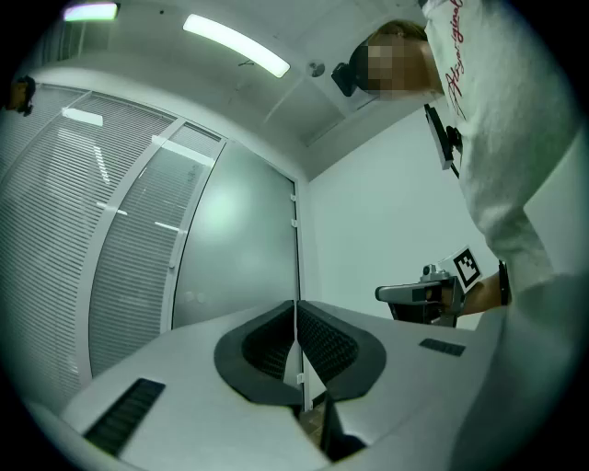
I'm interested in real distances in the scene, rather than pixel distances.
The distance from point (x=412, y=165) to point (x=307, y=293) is 130 centimeters.
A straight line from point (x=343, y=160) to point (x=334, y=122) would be 116 centimeters long.
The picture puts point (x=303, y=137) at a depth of 220 centimeters.
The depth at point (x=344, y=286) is 100 centimeters.
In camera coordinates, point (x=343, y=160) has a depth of 138 centimeters.
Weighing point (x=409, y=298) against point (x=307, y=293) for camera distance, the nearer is point (x=409, y=298).
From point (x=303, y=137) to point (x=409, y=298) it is 274 centimeters.
